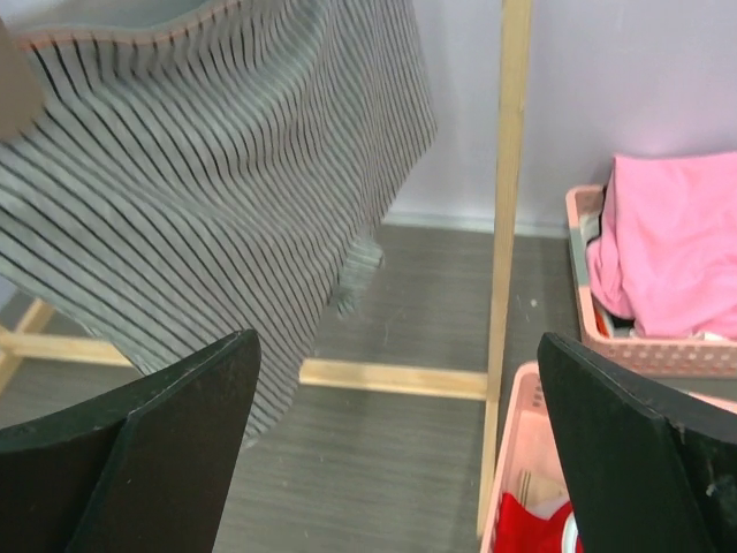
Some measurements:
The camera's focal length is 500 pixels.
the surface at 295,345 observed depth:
334 millimetres
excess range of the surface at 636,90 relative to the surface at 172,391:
390 millimetres
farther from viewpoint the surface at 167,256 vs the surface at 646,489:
the surface at 167,256
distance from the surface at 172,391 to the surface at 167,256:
144 millimetres
